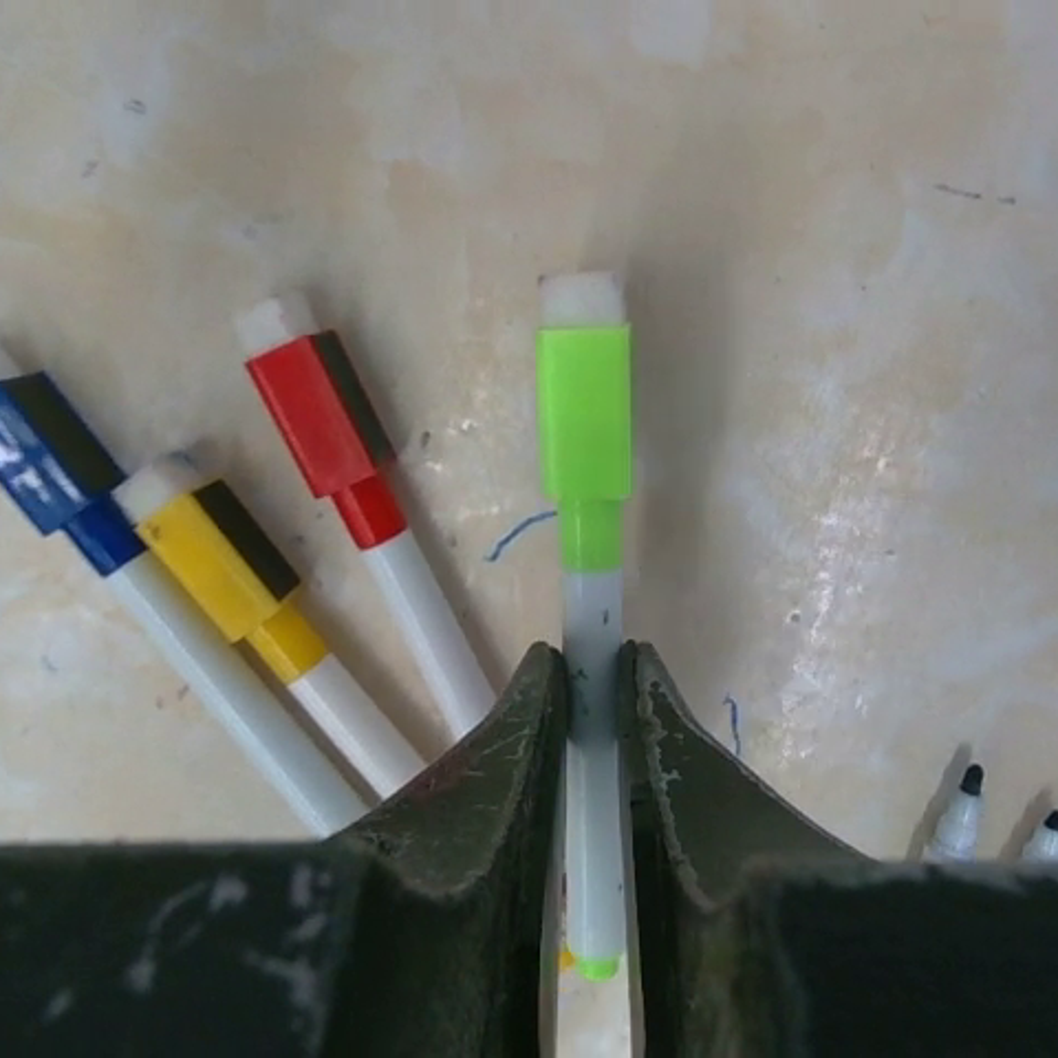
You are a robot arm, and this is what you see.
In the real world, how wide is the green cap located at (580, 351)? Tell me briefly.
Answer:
0.012 metres or so.
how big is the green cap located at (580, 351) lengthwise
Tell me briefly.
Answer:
Somewhere around 0.034 metres.
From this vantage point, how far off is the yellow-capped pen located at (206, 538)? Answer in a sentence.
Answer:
It's roughly 0.149 metres from the lens.
